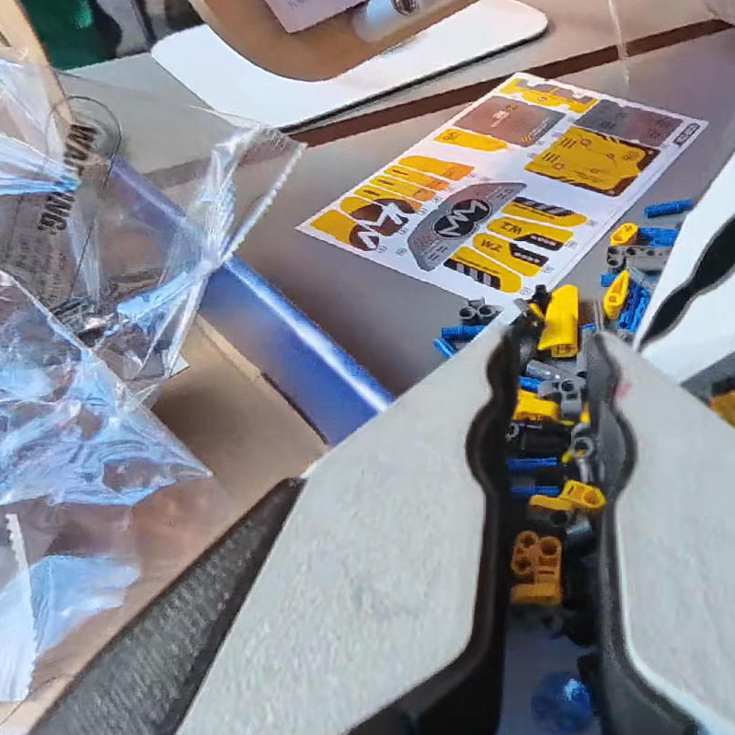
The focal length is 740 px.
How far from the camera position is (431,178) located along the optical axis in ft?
1.274

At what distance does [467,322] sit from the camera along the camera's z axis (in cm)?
29.9

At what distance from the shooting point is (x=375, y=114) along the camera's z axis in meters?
0.447

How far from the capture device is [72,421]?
9.19 inches

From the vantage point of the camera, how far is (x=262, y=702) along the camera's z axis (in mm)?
71

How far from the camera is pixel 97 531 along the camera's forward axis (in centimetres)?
22.3

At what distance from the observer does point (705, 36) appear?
458 millimetres

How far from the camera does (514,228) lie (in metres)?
0.346

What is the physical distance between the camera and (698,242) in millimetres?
216
